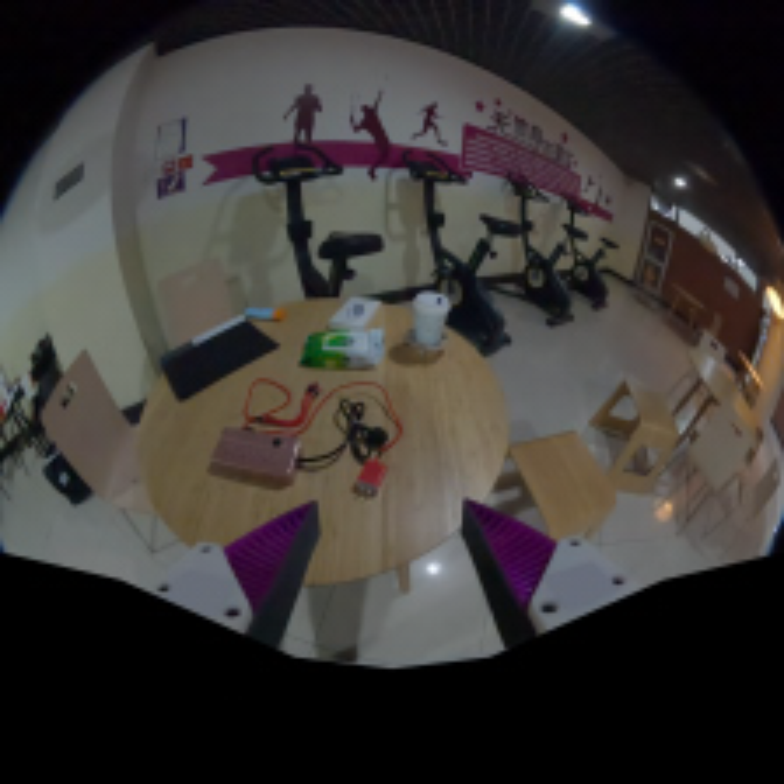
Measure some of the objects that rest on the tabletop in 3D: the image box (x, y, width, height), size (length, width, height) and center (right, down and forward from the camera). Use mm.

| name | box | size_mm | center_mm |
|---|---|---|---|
| pink power bank | [210, 427, 91, 63] | [162, 87, 32] | [-241, 120, 498] |
| black cable | [298, 399, 90, 70] | [183, 129, 30] | [-76, 83, 559] |

